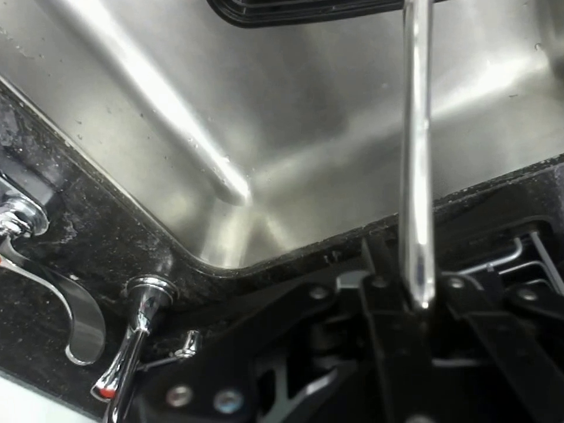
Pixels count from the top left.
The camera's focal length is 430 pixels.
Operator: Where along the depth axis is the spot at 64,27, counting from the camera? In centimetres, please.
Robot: 38.4 cm
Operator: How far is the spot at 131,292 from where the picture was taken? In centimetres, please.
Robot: 44.1 cm
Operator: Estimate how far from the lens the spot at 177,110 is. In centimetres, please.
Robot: 45.4 cm
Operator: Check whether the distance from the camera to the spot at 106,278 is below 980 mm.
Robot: yes
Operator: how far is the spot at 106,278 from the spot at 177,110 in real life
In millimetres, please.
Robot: 182 mm
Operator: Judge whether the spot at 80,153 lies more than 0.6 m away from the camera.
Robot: no
